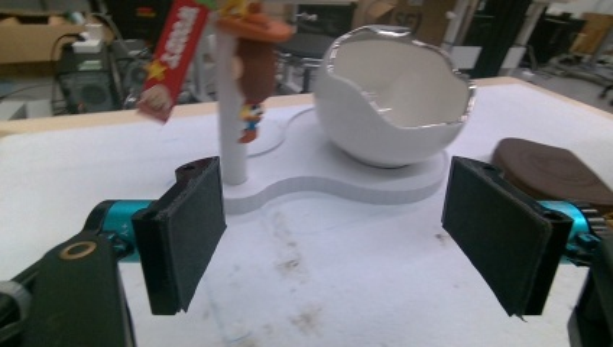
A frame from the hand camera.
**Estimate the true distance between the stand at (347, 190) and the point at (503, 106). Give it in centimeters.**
Around 40.2 cm.

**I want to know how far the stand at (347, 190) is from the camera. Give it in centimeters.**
About 26.4 cm from the camera.

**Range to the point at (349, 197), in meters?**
0.266 m, roughly.

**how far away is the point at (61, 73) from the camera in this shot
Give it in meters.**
1.123 m, roughly.

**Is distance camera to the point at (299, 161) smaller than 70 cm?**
Yes

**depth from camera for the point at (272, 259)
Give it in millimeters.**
207 mm from the camera.

